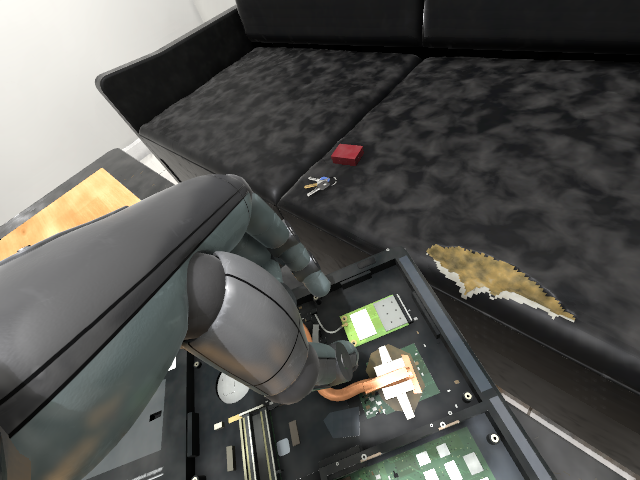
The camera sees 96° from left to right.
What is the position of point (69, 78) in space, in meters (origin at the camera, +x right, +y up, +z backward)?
(-1.213, 0.782, -1.406)

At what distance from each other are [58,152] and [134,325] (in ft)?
6.50

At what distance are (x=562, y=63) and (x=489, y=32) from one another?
17.0 cm

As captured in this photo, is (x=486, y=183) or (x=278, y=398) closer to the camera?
(x=278, y=398)

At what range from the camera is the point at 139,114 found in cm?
108.2

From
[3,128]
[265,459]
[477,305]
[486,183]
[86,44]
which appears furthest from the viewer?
[86,44]

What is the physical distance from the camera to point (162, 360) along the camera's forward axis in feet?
0.22

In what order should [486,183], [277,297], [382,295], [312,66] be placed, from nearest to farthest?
[277,297] → [382,295] → [486,183] → [312,66]

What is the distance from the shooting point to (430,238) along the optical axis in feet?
1.51

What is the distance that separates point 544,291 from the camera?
0.37m

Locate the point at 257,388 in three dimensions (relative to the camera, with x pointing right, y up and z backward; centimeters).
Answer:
(-2.2, -5.3, -10.4)

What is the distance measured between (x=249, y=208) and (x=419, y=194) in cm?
44.7

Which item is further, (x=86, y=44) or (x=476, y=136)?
(x=86, y=44)

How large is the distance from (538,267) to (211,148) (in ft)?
2.61

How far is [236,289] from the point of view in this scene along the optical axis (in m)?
0.09

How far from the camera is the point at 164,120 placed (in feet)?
3.41

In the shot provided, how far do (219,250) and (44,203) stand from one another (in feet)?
2.42

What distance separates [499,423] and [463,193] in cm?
39.3

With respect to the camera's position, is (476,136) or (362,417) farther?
(476,136)

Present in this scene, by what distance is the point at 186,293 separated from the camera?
0.08m

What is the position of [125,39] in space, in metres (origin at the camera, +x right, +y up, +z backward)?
(-1.003, 1.034, -1.498)

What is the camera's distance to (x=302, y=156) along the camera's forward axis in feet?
2.27

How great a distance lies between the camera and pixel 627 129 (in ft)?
1.58
